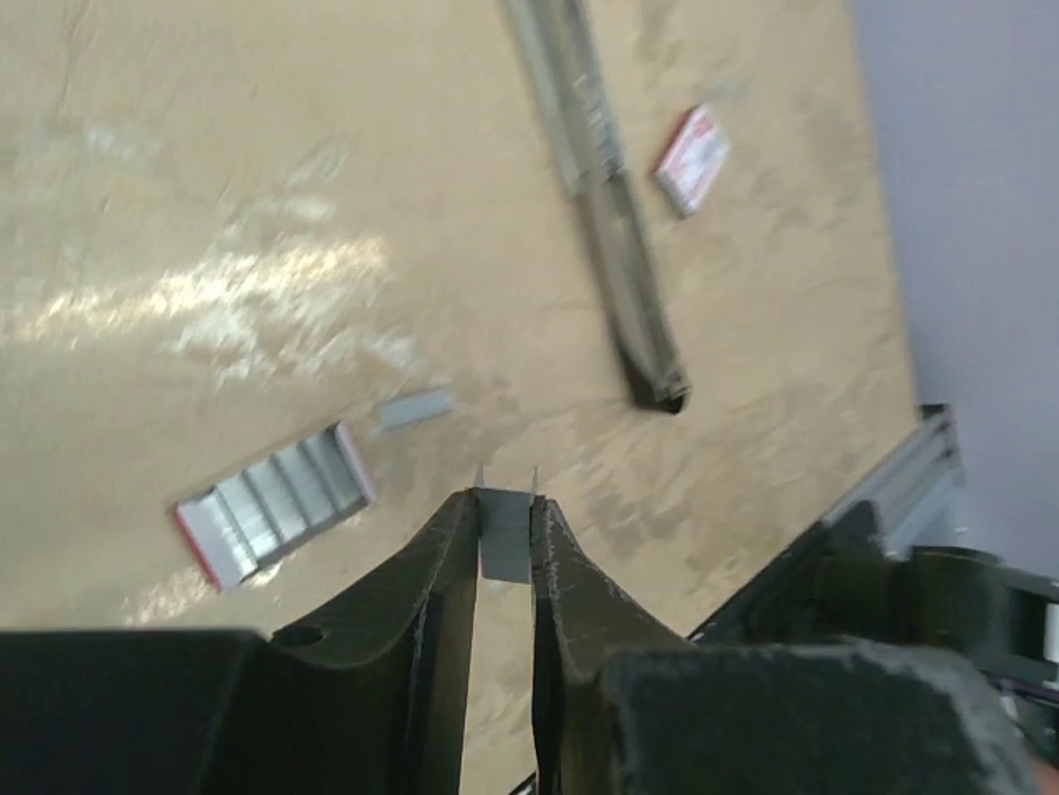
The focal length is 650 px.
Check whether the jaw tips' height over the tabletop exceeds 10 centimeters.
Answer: Yes
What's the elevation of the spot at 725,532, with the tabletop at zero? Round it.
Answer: 0 centimeters
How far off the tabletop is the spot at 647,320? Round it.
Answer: 3 centimeters
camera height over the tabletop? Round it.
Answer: 28 centimeters
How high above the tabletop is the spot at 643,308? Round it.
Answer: 3 centimeters
